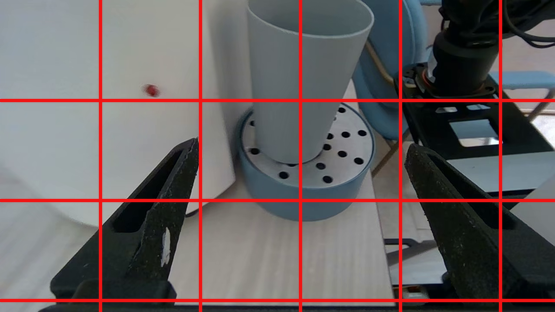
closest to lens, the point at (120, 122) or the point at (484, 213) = The point at (484, 213).
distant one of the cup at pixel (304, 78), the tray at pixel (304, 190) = The tray.
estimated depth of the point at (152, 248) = 8.2 centimeters.
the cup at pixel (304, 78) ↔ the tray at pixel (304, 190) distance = 9.1 centimeters.
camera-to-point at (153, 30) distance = 14.1 centimeters.
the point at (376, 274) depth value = 22.6 centimeters.
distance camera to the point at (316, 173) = 22.9 centimeters.
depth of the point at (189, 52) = 16.2 centimeters.
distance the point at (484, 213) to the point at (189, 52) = 15.9 centimeters.
